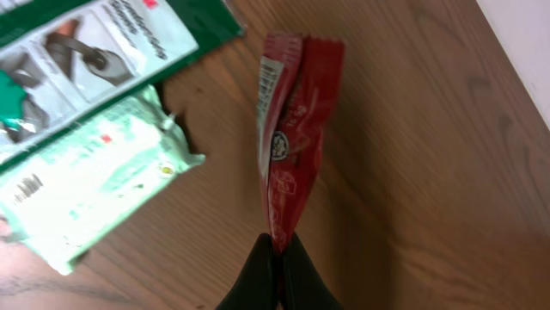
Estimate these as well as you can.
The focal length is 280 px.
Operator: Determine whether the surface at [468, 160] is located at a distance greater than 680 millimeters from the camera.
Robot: no
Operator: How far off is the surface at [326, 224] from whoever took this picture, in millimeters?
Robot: about 290 millimeters
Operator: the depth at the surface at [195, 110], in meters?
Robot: about 0.235 meters
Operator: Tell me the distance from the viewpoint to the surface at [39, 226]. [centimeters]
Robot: about 18.0 centimeters
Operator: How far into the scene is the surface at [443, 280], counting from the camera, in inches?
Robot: about 14.4 inches
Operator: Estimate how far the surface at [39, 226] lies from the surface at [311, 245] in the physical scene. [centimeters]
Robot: about 22.2 centimeters
